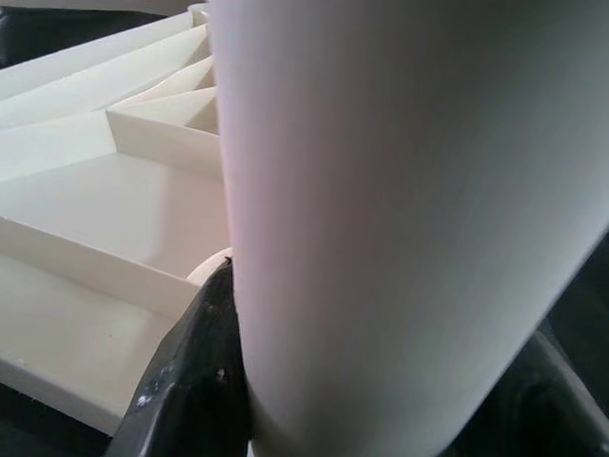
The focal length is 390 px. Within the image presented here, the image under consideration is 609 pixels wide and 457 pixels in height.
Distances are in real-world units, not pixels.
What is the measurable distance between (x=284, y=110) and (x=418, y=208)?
0.021 m

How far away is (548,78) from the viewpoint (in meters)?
0.041

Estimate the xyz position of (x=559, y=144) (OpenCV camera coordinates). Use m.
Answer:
(0.030, -0.009, 0.045)

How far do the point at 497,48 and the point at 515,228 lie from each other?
0.90 inches

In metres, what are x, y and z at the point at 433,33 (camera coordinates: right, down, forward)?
(0.013, -0.020, 0.039)

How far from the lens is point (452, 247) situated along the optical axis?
0.169ft

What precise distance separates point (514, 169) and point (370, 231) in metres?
0.019

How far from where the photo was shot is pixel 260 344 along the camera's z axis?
0.190ft

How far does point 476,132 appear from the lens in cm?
4.4

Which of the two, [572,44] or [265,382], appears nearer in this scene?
[572,44]

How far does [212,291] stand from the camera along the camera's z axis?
6.7cm

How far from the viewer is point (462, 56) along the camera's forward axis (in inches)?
1.59

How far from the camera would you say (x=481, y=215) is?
49mm

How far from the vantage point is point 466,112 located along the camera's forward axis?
0.043 meters

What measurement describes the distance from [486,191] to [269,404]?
4.5 cm

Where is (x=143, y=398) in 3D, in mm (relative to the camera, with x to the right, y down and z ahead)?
(-24, 26, 57)

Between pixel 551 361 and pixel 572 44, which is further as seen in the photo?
pixel 551 361

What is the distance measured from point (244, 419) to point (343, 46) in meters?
0.057

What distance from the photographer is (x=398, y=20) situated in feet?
0.128
